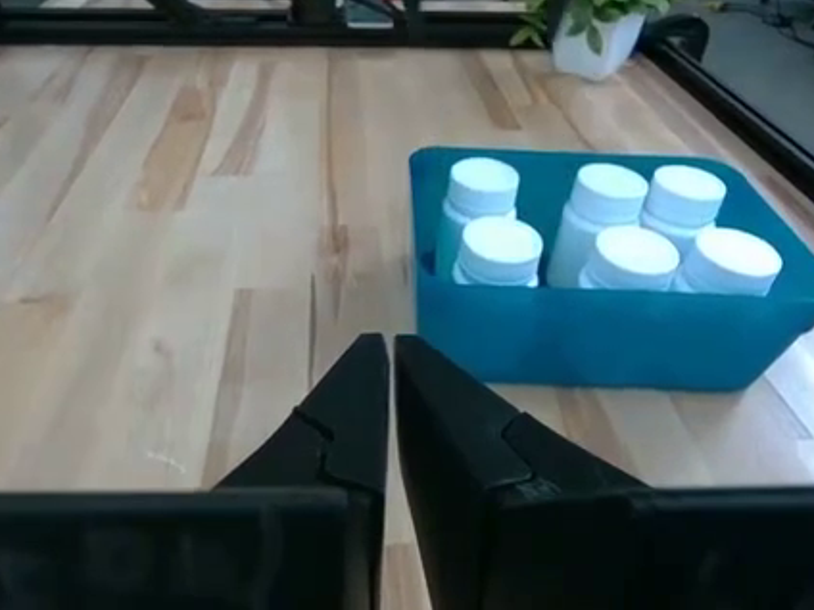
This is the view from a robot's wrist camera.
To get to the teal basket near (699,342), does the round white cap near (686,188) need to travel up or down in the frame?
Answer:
down
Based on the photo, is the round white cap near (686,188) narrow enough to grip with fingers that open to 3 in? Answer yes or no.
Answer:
yes
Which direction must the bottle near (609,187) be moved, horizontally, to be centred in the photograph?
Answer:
left
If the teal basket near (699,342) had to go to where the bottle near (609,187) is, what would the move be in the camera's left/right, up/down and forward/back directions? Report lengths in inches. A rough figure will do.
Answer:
1 to the left, 3 up, 2 forward
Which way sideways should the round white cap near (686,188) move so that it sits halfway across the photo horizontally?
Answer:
left
